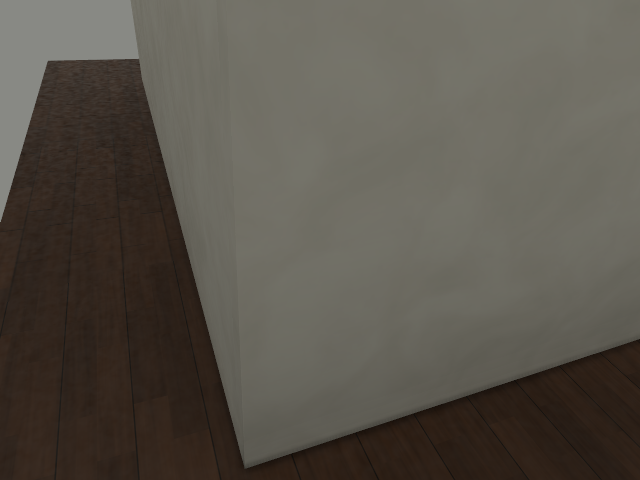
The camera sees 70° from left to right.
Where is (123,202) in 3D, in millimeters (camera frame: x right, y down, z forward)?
(-1187, -227, 2783)

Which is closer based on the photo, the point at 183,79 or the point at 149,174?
the point at 183,79

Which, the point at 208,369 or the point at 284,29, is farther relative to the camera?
the point at 208,369

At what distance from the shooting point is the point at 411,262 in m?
1.236

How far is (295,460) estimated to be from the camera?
5.044 ft

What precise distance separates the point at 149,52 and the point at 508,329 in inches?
100.59

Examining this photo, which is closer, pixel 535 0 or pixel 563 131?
pixel 535 0

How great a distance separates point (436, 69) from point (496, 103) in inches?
7.79

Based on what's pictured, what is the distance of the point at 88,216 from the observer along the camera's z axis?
8.640ft

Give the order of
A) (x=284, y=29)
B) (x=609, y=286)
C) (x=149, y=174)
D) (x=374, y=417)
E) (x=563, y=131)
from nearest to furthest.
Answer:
(x=284, y=29) → (x=563, y=131) → (x=374, y=417) → (x=609, y=286) → (x=149, y=174)

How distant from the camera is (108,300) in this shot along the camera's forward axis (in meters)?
2.091

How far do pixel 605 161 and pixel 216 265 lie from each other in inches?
45.43

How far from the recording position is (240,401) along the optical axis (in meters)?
1.334

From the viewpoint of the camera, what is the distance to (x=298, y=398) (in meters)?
1.393

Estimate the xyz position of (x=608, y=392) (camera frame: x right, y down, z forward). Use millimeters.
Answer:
(1168, 617, 1865)

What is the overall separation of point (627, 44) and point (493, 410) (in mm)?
1298

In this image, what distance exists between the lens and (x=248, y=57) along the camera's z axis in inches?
30.84

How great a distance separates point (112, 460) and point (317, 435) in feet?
2.196

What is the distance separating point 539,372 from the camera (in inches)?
75.79

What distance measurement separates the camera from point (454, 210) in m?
1.185

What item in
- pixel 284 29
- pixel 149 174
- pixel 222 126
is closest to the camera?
pixel 284 29

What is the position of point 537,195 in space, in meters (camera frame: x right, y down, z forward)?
(0.602, -0.123, 1.275)

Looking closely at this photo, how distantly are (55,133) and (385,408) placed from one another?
10.724 ft
